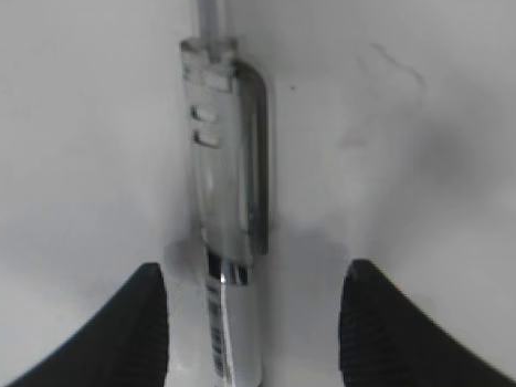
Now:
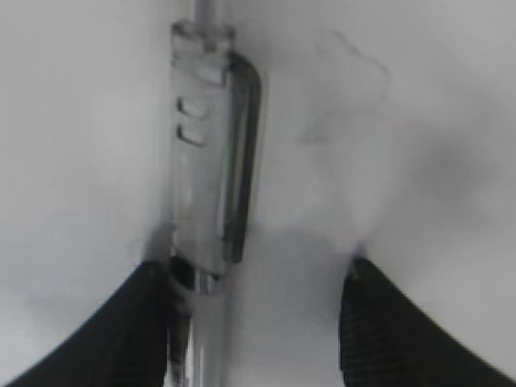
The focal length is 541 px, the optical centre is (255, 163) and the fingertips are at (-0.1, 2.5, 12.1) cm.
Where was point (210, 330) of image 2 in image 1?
[243, 319]
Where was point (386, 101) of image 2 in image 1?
[420, 106]
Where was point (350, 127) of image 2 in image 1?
[385, 131]
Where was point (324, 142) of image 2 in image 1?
[359, 144]
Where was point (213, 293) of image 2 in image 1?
[242, 284]
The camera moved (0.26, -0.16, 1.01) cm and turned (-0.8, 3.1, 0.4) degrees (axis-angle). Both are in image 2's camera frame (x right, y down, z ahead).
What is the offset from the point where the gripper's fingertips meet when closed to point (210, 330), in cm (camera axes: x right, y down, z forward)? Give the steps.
Same point in image 1: (243, 319)
Lens distortion: small
Without the rotation = (243, 319) rotated by (0.8, -3.1, -0.4) degrees = (215, 311)
Shift in y = 311 - 330 = -19 px
Pixels from centre = 311 - 163 = 148 px
Depth = (focal length * move down - pixels from centre * move ahead) / shift = (541 * (-0.16) - 148 * 1.01) / (-19) = (-86.56 - 149.48) / (-19) = -236.04 / (-19) = 12.4 cm
Right of the camera = (x - centre x) * depth / focal length = (210 - 255) * 12.4 / 541 = -1.0 cm
Down from the camera = (y - centre y) * depth / focal length = (330 - 163) * 12.4 / 541 = 3.8 cm
From the fingertips = (right, down, depth) - fingertips = (-1.0, 3.8, 12.4) - (-0.1, 2.5, 12.1) = (-0.9, 1.3, 0.3) cm
Would the fingertips close on that exact spot? maybe
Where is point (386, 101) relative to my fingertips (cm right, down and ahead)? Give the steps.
Same point in image 1: (420, 106)
Lens distortion: small
Without the rotation = (420, 106) rotated by (0.8, -3.1, -0.4) degrees = (388, 98)
Shift in y = 98 - 101 = -3 px, too small to triangulate
Depth ≈ 10.2 cm
Right of the camera = (x - centre x) * depth / focal length = (386 - 255) * 10.2 / 541 = 2.5 cm
Down from the camera = (y - centre y) * depth / focal length = (101 - 163) * 10.2 / 541 = -1.2 cm
From the fingertips = (right, down, depth) - fingertips = (2.5, -1.2, 10.2) - (-0.1, 2.5, 12.1) = (2.6, -3.7, -1.9) cm
Would the fingertips close on that exact spot? no
